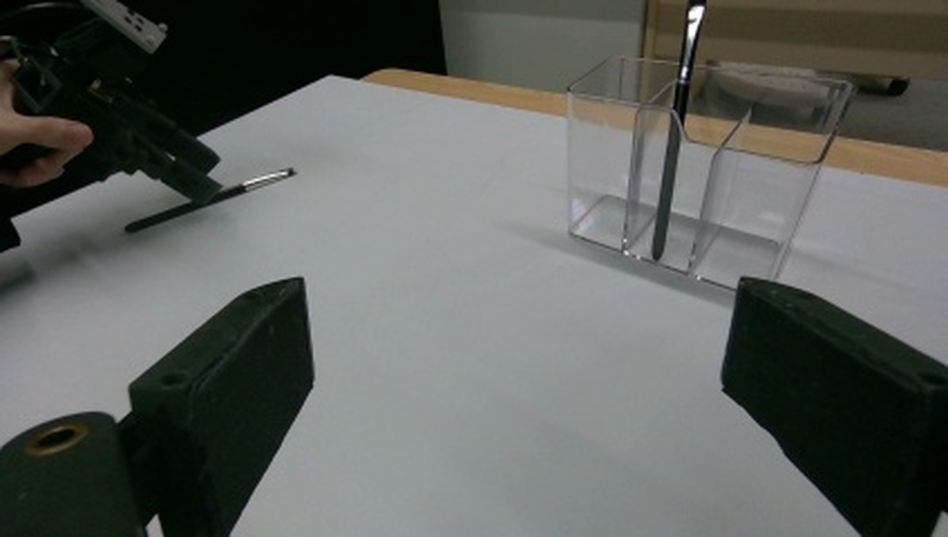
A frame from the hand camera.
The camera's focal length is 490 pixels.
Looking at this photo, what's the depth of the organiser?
~27.5 centimeters

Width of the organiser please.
~12.4 centimeters

